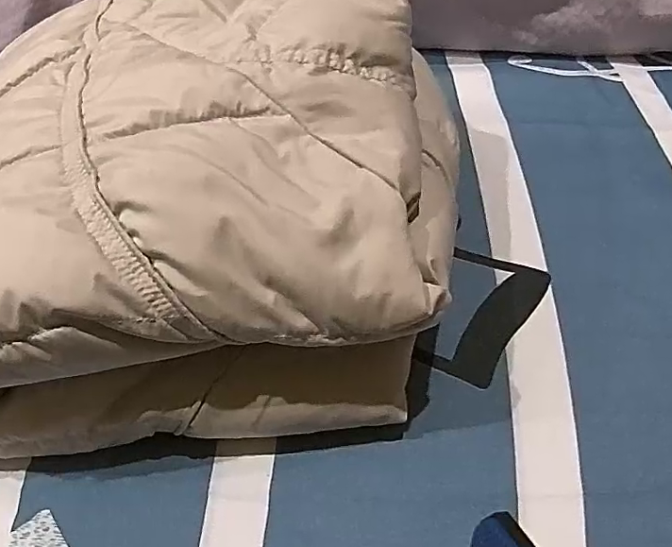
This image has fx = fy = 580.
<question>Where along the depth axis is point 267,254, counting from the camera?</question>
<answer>about 200 millimetres</answer>
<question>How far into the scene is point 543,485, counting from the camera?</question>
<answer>about 219 millimetres</answer>
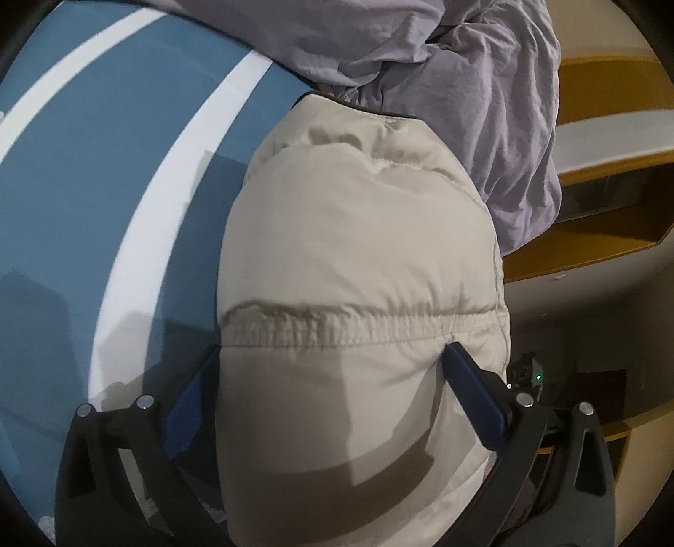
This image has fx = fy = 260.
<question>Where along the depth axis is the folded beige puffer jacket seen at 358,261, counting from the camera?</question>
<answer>about 95 millimetres</answer>
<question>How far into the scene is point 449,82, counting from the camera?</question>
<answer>about 227 millimetres</answer>
